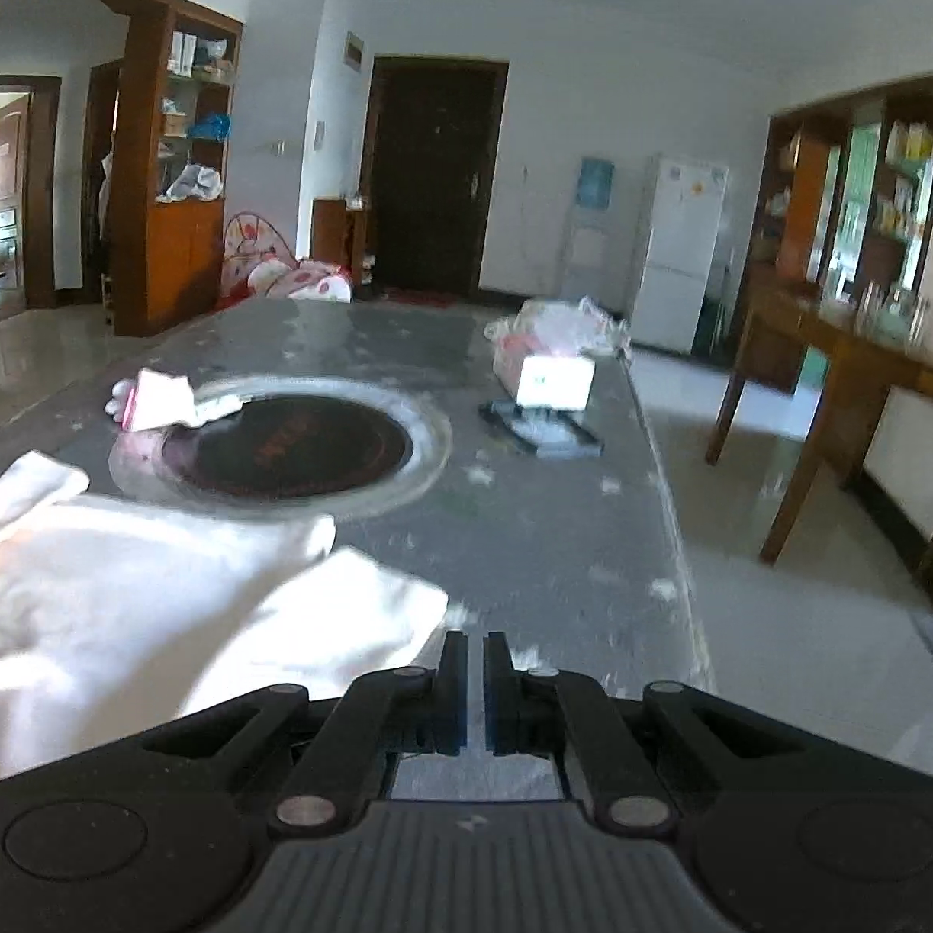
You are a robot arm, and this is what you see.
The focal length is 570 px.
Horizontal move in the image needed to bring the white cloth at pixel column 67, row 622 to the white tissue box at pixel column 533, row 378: right.
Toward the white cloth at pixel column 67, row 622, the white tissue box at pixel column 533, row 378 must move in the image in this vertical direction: down.
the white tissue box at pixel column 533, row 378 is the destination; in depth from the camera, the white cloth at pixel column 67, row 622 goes farther
